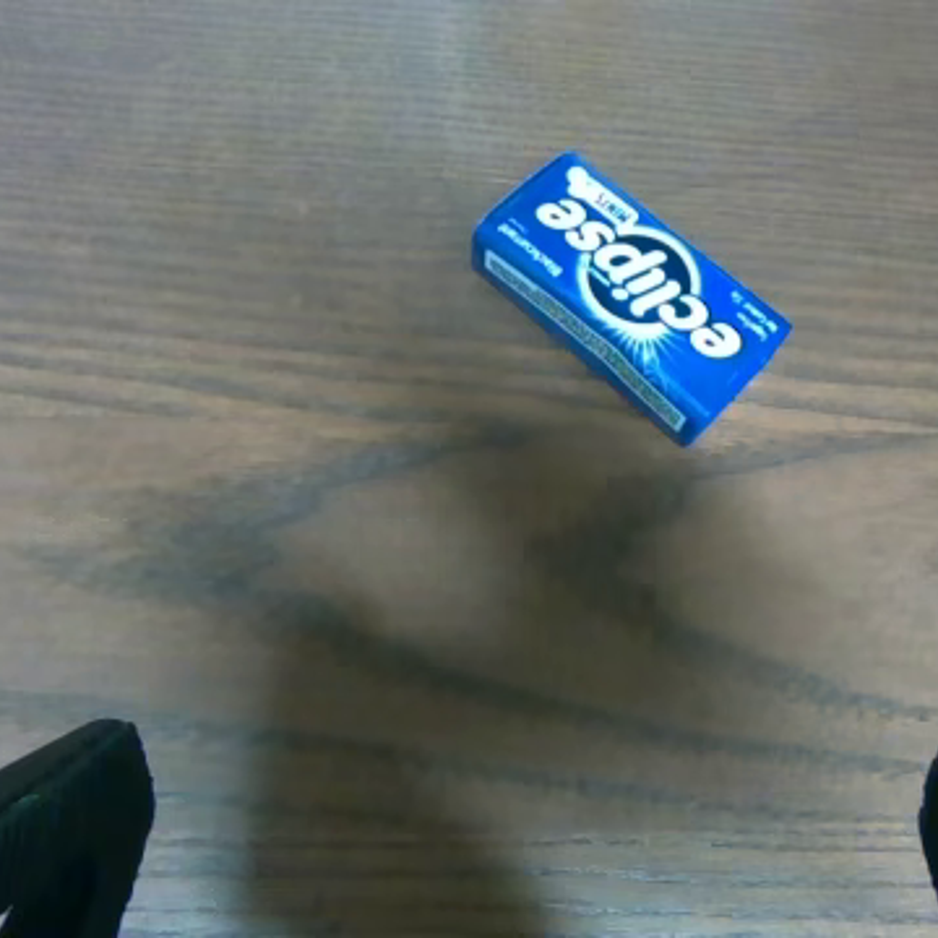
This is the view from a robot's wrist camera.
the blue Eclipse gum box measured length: 7.7 cm
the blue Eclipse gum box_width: 3.9 cm
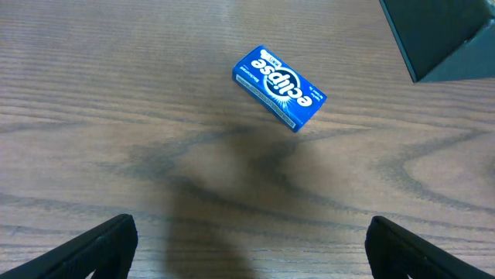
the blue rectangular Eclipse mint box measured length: 7.6 cm
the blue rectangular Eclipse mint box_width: 3.9 cm
